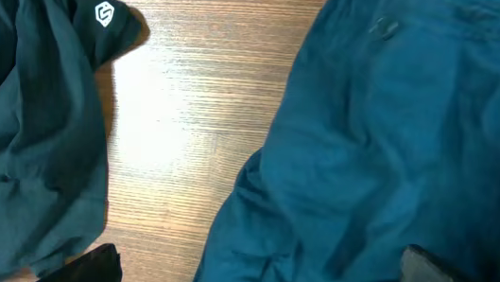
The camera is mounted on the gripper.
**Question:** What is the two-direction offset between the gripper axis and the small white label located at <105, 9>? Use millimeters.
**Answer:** I'd say 132 millimetres left and 66 millimetres up.

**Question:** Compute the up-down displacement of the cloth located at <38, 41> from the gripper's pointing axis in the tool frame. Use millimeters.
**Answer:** Jog 44 millimetres up.

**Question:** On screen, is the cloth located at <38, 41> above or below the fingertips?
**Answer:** In the photo, the cloth located at <38, 41> is above the fingertips.

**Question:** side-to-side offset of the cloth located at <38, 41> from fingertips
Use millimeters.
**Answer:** About 179 millimetres left, I think.

